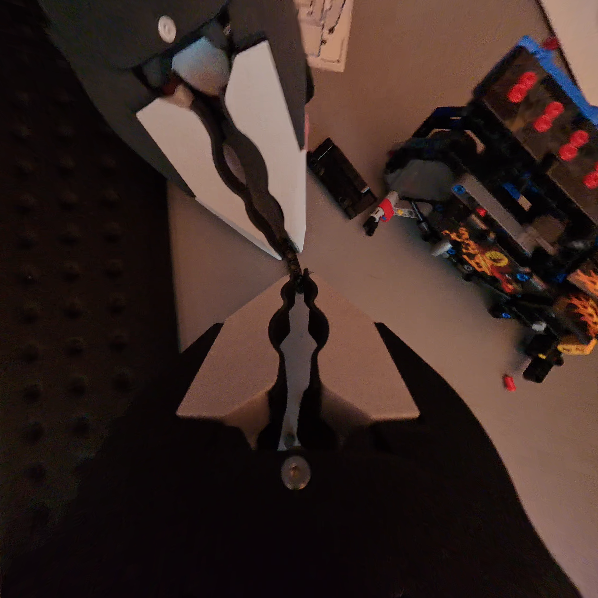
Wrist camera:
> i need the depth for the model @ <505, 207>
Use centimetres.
12.7
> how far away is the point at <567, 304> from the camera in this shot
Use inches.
5.2
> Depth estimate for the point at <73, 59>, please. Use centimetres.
9.8
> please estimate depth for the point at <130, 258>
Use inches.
5.9
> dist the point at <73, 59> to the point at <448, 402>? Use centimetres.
17.9
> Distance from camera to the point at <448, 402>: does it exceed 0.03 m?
yes
